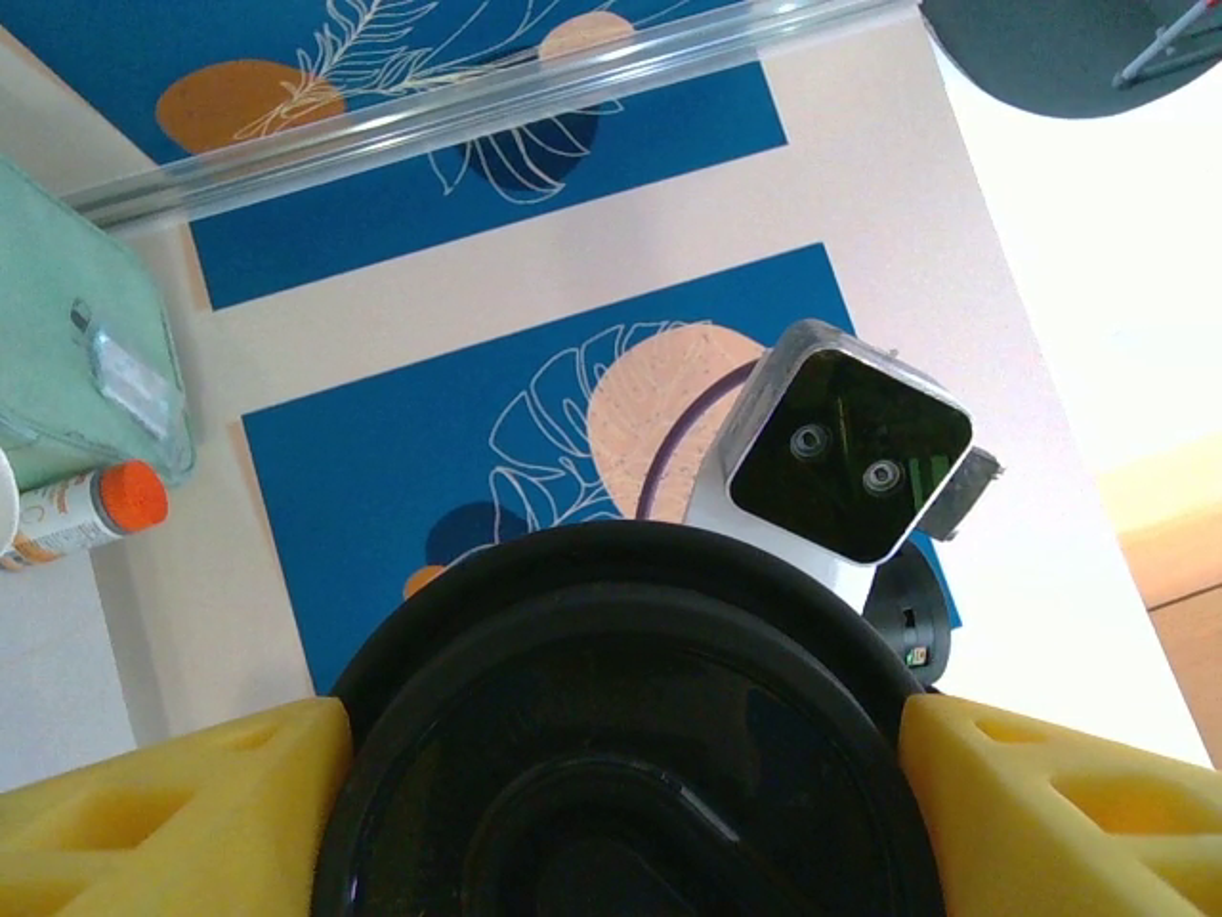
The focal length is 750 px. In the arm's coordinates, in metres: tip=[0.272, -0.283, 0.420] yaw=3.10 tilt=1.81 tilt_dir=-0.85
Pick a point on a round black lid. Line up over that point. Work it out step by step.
Round black lid: pixel (631, 744)
Where the gripper would land: (624, 737)
Error right in the picture ≈ 0.001 m
Error up in the picture ≈ -0.008 m
Picture right, in the arm's axes = (cos(yaw), sin(yaw)) = (cos(3.10), sin(3.10)) = (-0.999, 0.042)
Picture up, in the arm's axes = (-sin(yaw), cos(yaw)) = (-0.042, -0.999)
Move = error right × picture right + error up × picture up = 0.001 × (-0.999, 0.042) + (-0.008) × (-0.042, -0.999) = (-0.001, 0.008) m
Target = tip + move = (0.272, -0.283) + (-0.001, 0.008) = (0.271, -0.275) m
Length of the move = √((-0.001)² + 0.008²) = 0.008 m
Lined up already (within 0.02 m)? 0.008 < 0.02, so yes
